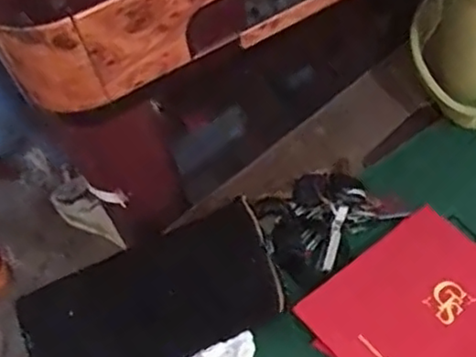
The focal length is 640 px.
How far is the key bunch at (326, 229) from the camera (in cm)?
50.5
